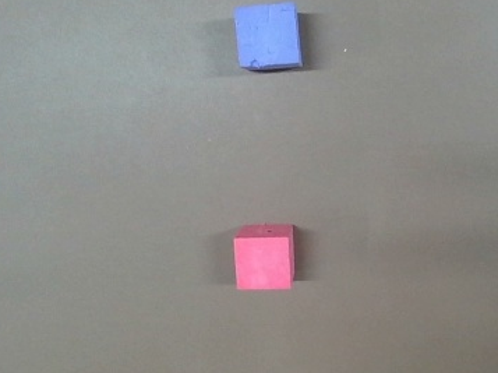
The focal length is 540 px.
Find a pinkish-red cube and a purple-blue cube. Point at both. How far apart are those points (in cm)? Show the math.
Pinkish-red cube: pixel (262, 257), depth ≈ 58.7 cm
Purple-blue cube: pixel (265, 37), depth ≈ 53.8 cm
Gap across the image ≈ 22.4 cm
Depth gap = 58.7 - 53.8 = 4.9 cm
Total distance = sqrt(gap across the image^2 + depth gap^2) = sqrt(22.4^2 + 4.9^2) = 22.9 cm
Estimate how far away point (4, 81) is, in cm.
60.8
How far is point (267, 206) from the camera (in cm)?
63.5
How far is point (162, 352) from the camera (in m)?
0.675
